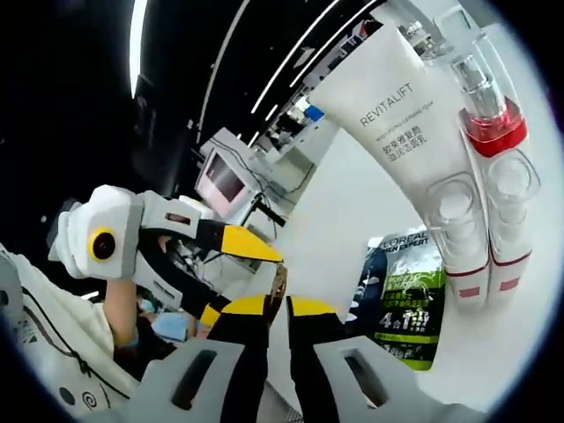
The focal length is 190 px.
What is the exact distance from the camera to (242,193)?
2.298ft

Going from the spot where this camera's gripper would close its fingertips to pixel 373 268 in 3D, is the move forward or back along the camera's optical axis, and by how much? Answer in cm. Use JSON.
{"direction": "forward", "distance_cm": 7.7}

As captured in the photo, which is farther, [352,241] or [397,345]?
[352,241]

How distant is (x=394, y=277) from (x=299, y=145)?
2.975 metres

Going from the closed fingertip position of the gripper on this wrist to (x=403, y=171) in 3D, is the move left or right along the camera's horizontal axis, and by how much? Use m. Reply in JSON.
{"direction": "right", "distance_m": 0.051}

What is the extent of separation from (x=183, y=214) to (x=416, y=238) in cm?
24.1

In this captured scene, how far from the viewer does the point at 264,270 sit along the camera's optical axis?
49.7cm

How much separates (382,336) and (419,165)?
0.159 meters

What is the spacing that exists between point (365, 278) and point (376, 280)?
1.9 centimetres

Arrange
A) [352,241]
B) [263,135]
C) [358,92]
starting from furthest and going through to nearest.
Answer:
1. [263,135]
2. [352,241]
3. [358,92]

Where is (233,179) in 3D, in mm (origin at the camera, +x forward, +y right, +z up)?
(680, -169, 125)

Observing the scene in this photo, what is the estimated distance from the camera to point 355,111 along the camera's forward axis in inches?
2.87

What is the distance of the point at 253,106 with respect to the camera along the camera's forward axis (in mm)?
4494

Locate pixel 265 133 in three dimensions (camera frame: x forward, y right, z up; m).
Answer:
(4.980, -0.377, 2.254)

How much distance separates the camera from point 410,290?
0.457 feet

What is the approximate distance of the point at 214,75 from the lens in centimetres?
248.5

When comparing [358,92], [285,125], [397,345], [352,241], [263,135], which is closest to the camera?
[358,92]

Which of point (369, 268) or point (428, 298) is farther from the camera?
point (369, 268)

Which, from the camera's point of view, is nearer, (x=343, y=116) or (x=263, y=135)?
(x=343, y=116)

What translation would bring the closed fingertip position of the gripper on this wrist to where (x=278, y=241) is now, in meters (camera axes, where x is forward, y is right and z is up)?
(0.440, -0.011, -0.032)

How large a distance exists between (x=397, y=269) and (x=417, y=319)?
0.068 m

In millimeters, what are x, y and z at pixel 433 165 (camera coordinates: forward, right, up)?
(65, 74, 23)

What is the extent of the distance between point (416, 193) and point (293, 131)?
4352 mm

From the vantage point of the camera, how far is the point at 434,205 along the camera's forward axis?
0.204ft

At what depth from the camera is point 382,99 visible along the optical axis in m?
0.062

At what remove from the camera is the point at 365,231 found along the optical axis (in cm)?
27.1

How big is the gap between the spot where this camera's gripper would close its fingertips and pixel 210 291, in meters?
0.079
